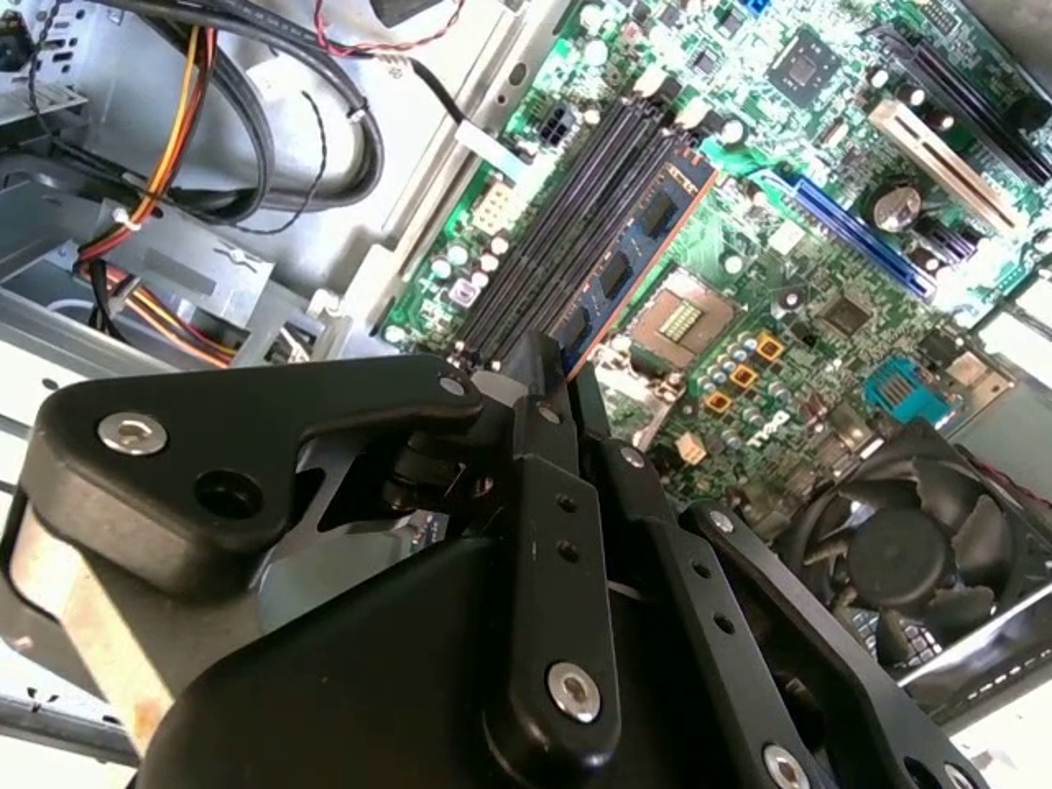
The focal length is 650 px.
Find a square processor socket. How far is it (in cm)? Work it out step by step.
Position in the image: (684, 319)
Opposite edges: (658, 354), (707, 288)
Span in the image = sqrt((707 - 658)^2 + (354 - 288)^2) = 82 px
Physical span ≈ 3.9 cm
Distance = focal length * physical span / span in the image = 650 * 3.9 / 82 = 30.9 cm
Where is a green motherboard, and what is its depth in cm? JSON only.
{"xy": [773, 344], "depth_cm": 31.7}
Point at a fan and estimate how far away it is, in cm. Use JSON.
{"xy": [918, 543], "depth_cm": 26.2}
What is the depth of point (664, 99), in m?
0.246
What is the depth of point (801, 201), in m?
0.277
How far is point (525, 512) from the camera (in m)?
0.085
